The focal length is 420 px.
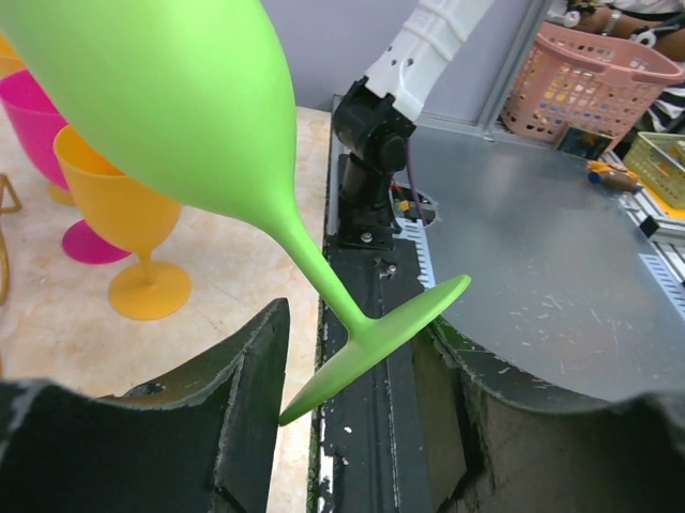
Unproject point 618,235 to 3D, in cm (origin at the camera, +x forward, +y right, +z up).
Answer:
(64.2, 41.9, 3.4)

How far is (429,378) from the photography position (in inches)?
4.25

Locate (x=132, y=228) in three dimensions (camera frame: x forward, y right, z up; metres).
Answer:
(0.306, -0.159, 0.021)

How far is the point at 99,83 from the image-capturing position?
11.1 centimetres

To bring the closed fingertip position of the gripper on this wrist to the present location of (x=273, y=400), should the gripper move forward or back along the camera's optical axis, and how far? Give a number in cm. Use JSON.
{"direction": "back", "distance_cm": 3.3}

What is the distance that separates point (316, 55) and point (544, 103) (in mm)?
424

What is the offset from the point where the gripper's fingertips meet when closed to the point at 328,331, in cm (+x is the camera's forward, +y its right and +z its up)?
(26.6, -2.1, -5.5)

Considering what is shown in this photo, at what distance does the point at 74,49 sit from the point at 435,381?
12.5cm

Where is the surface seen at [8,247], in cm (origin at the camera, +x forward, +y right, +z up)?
(40.8, -33.5, 1.0)

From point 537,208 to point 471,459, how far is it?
2.120 feet

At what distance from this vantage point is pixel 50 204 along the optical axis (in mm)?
459

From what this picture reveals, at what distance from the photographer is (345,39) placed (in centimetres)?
71.5

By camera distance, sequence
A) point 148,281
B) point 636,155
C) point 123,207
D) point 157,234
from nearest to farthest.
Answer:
point 123,207, point 157,234, point 148,281, point 636,155

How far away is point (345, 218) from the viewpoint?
528mm

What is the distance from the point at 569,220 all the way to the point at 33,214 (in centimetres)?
70.9

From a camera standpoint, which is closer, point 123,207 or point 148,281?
point 123,207

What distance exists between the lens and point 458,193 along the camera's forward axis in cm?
63.4

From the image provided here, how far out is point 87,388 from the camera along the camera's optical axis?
332 mm

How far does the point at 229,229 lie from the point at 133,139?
379 millimetres

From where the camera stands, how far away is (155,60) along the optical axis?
0.353 feet

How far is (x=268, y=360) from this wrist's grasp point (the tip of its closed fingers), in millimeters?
46

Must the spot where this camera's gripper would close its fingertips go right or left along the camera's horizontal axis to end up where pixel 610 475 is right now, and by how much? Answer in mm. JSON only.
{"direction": "right", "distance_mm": 24}

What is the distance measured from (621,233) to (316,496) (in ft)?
1.982

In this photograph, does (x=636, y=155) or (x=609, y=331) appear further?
(x=636, y=155)

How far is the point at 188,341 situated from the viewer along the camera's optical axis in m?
0.378

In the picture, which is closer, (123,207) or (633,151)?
(123,207)

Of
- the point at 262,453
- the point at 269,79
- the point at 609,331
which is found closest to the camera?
the point at 262,453
